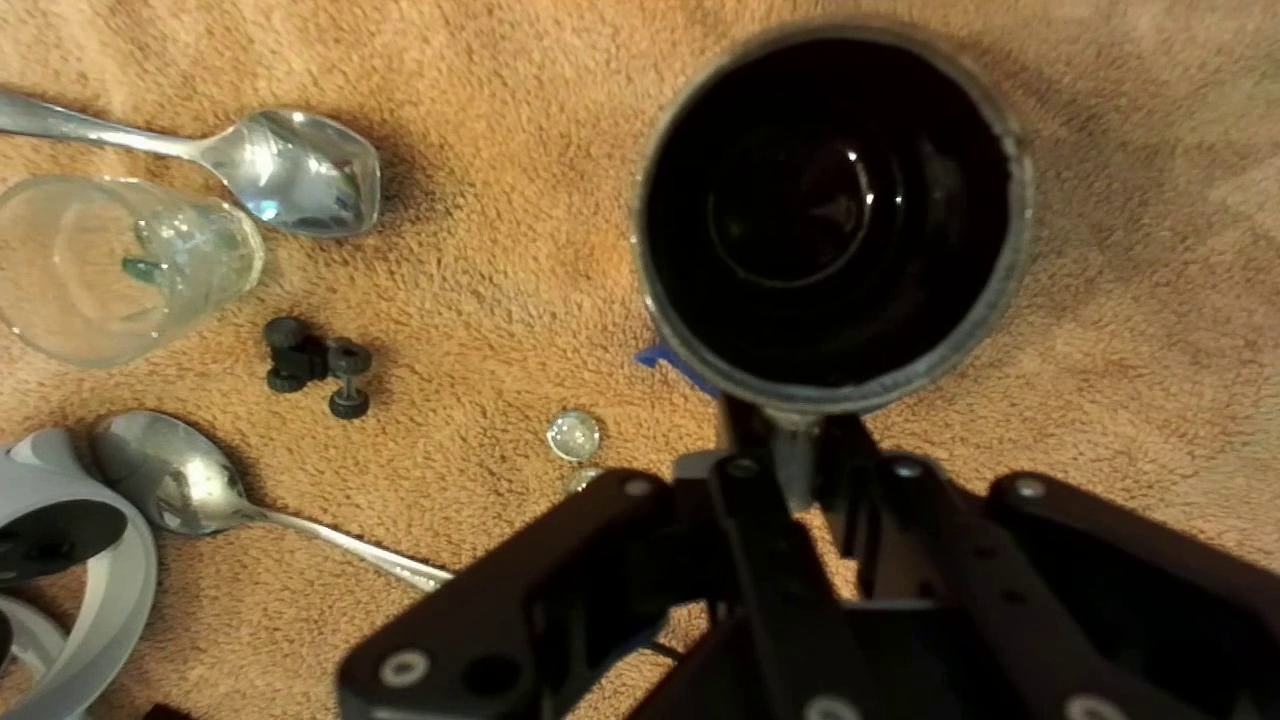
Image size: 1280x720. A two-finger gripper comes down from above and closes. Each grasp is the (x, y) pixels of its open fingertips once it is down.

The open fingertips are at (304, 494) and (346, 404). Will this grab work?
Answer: No

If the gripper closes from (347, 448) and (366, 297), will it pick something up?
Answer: Yes

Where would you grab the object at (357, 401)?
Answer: [[340, 423], [376, 325]]

